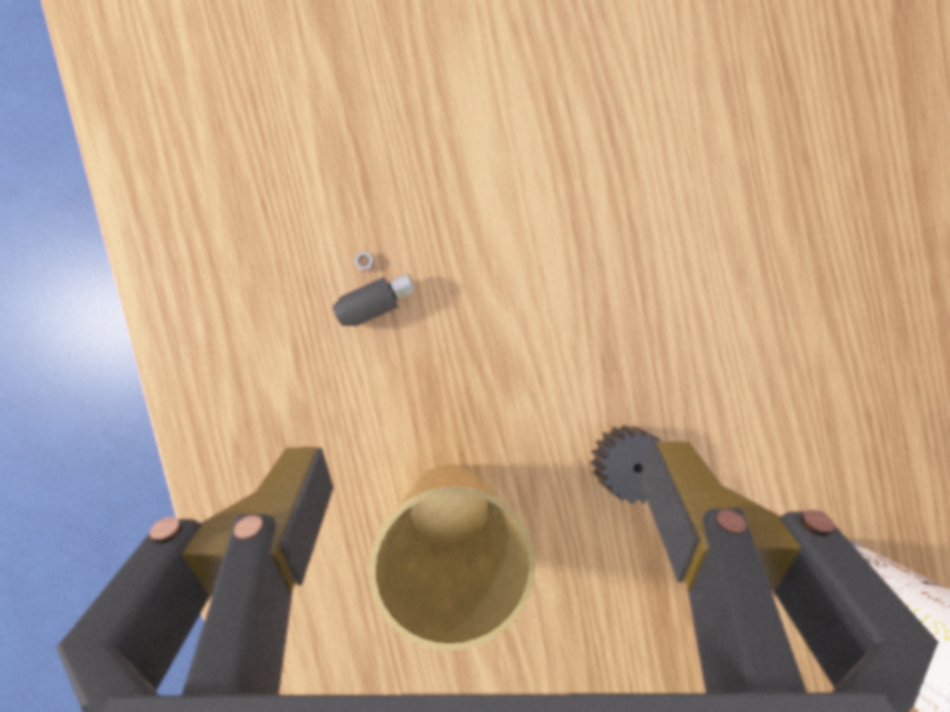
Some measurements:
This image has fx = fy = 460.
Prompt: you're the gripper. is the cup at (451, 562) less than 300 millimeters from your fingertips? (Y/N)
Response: Y

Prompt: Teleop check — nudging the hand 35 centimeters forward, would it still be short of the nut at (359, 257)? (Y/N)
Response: N

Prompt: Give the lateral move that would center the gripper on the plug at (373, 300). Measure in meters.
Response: 0.059 to the left

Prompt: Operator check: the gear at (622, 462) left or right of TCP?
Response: right

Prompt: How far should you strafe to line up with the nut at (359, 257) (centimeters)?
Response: 7.0 to the left

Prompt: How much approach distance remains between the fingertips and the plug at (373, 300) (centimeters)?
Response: 15.4

